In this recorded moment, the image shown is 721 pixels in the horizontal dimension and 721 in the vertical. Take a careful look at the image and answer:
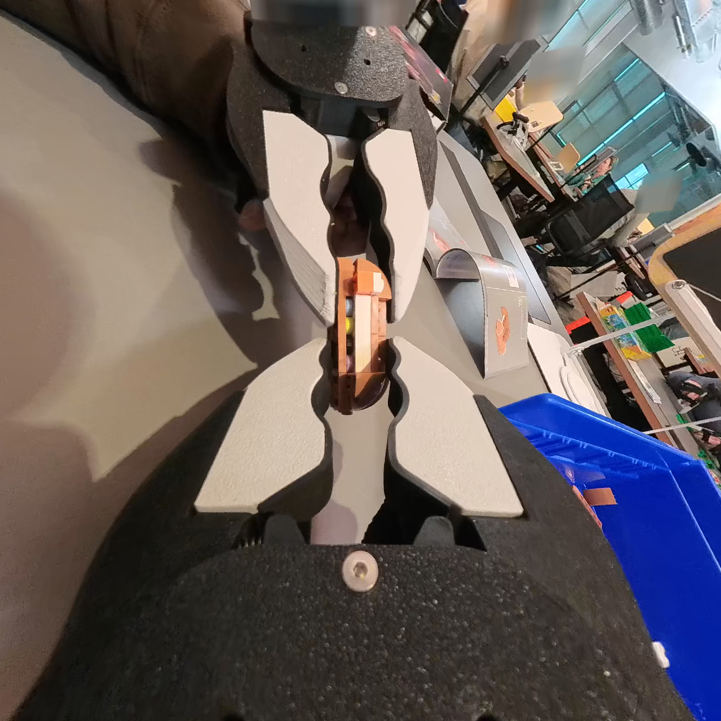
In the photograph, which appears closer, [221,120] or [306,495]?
[306,495]

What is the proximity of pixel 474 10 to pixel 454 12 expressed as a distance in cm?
12.3

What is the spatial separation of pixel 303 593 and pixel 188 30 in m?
0.285

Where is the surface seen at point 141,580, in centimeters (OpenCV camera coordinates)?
(-3.7, 3.7, 5.1)

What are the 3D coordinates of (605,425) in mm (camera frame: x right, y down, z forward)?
(150, 40, 185)

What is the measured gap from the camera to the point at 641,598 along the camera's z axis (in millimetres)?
287

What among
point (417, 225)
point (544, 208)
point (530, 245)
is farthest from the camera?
point (544, 208)

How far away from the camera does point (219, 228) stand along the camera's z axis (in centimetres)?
21.0

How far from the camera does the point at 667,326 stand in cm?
318.9

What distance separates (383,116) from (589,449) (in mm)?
255

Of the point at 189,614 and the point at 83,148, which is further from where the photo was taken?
the point at 83,148

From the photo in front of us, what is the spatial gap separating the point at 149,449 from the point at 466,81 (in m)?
2.334

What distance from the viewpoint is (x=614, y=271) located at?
3402 mm

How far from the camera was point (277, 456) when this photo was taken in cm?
7.3

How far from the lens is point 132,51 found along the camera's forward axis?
18.9 cm

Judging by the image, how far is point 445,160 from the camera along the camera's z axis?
0.613 m

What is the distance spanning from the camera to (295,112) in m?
0.142
